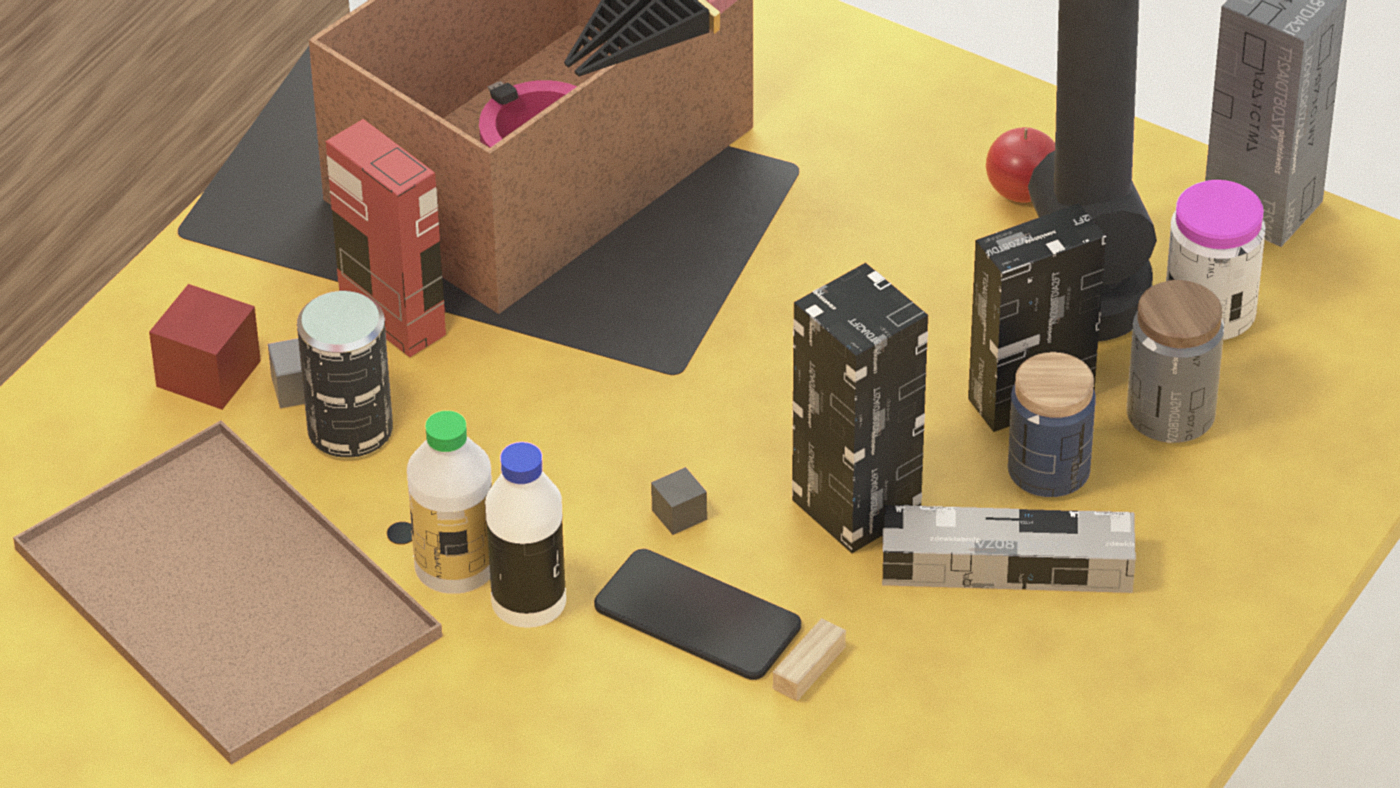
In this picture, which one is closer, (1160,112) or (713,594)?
(713,594)

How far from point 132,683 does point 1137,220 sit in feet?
2.77

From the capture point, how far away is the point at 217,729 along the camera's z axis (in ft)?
10.69

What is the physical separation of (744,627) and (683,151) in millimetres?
504

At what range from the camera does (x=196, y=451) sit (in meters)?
3.46

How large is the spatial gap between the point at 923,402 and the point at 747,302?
0.959 feet

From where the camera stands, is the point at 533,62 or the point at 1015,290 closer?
the point at 1015,290

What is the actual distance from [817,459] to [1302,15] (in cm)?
52.5

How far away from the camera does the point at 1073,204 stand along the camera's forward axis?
346.8 cm

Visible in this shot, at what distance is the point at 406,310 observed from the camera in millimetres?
3497

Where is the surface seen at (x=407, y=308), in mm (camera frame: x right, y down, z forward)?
(-227, -66, 3496)

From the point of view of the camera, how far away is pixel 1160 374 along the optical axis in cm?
340.6

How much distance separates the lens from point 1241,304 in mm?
3513

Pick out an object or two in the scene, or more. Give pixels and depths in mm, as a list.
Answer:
- box [857,404]: 3271 mm

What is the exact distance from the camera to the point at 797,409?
10.977ft

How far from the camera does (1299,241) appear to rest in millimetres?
3621

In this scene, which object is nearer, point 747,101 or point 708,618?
point 708,618

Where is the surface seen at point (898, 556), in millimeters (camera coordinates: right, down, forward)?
(147, 120, 3335)
